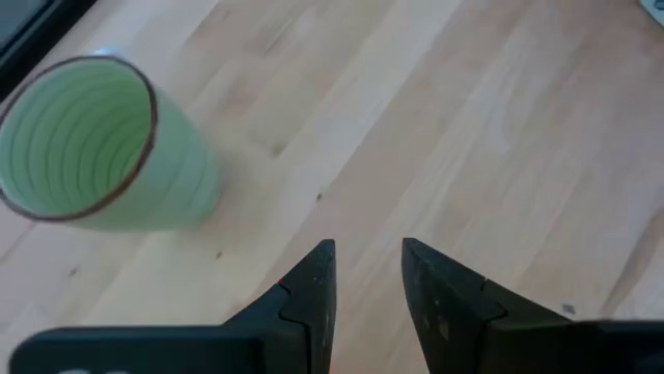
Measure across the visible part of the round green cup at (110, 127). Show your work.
Physical span: about 8.7 cm
Edge pixels: (110, 56), (110, 229)
Span in pixels = 229 - 56 = 173 px
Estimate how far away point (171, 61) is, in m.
0.293
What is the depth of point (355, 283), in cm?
22.6
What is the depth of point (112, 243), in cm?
25.5
